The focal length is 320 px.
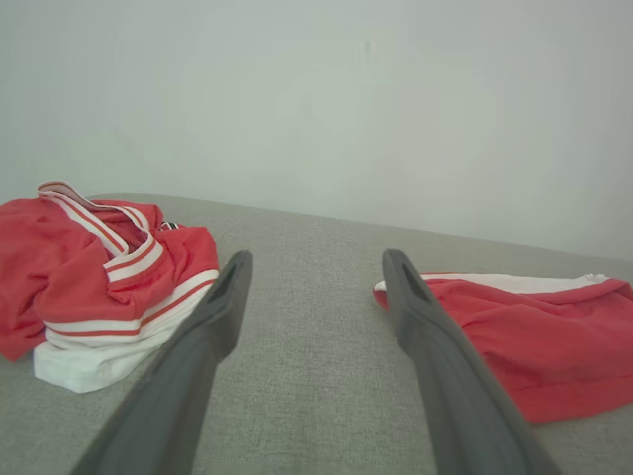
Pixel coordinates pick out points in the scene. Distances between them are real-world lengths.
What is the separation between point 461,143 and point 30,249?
0.642 meters

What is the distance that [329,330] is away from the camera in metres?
0.263

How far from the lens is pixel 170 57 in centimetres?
54.1

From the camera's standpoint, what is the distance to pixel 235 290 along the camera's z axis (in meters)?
0.087

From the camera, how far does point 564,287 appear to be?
322 millimetres

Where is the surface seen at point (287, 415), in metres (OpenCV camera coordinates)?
(-0.019, 0.115, 0.199)

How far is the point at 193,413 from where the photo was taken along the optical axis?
2.54 inches

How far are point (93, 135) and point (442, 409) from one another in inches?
28.52

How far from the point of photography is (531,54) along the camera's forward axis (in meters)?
0.542

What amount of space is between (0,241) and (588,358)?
450mm

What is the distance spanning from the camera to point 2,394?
0.186 meters

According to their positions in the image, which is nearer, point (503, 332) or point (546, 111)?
point (503, 332)

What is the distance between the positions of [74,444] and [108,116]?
1.915 ft

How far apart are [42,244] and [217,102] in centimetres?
41.2

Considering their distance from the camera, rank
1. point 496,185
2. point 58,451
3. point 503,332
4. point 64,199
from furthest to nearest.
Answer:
point 496,185
point 64,199
point 503,332
point 58,451

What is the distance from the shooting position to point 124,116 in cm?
57.9

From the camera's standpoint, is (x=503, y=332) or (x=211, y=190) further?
(x=211, y=190)

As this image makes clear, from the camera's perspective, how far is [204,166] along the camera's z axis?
2.031 ft

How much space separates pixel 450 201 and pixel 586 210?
291 millimetres

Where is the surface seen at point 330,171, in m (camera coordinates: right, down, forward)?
(0.029, -0.128, 0.625)

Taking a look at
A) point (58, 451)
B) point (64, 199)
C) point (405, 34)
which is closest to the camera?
point (58, 451)

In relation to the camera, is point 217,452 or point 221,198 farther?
point 221,198

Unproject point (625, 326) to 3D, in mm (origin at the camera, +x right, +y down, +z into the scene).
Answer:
(264, 75, 259)
